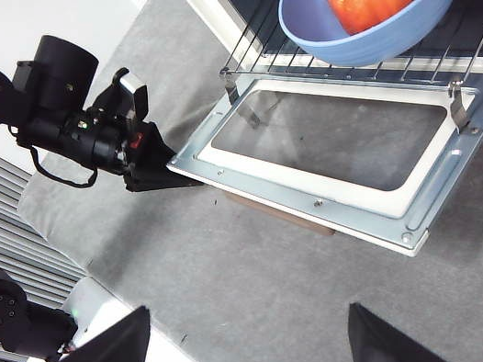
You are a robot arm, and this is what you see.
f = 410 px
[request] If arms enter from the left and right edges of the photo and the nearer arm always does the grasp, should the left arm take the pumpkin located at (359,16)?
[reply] no
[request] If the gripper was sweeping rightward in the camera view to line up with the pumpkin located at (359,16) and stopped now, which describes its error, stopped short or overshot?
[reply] stopped short
